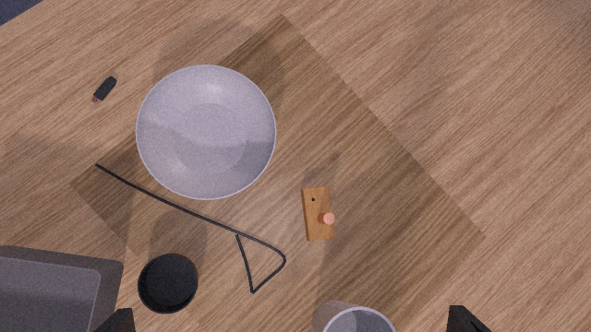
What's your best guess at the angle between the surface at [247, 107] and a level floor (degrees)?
36°

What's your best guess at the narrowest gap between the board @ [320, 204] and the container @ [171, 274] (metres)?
0.13 m

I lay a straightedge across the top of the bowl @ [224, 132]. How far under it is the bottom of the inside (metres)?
0.04 m

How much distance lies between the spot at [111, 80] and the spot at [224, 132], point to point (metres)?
0.15 m

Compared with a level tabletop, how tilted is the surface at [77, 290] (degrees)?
0°

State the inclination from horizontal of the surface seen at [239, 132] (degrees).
0°

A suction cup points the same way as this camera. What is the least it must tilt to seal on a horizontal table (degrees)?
11°

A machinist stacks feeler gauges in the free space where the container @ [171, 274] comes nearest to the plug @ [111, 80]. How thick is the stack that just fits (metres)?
0.20 m

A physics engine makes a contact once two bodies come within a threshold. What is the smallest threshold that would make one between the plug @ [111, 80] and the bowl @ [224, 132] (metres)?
0.06 m

